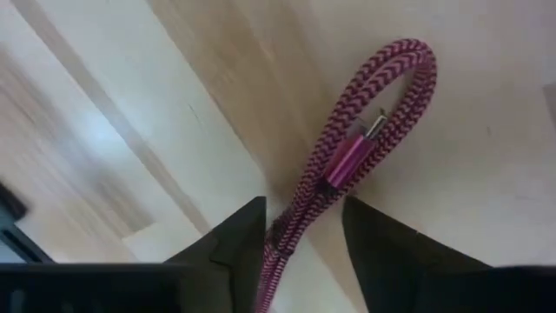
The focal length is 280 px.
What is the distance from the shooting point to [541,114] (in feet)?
0.268

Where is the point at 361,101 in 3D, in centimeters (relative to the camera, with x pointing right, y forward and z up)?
(2.5, 8.3, 1.7)

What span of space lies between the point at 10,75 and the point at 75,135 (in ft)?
0.100

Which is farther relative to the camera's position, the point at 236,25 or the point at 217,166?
the point at 217,166

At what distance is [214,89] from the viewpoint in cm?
9.6

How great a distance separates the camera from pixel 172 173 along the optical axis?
0.114 m

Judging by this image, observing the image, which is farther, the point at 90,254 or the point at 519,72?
the point at 90,254

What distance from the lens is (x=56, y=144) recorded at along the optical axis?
4.65 inches

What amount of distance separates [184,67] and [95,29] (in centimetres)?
3.3

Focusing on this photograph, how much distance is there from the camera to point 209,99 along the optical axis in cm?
9.8

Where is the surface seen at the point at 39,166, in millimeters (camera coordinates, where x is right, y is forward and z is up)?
(-108, 126, -4)

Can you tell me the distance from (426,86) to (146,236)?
0.433 feet

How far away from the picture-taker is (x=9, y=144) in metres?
0.123

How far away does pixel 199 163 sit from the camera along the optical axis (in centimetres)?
11.0

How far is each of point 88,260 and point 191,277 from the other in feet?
0.492

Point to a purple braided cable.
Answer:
(350,160)

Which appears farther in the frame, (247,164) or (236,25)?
(247,164)

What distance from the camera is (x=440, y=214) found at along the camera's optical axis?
0.102 metres
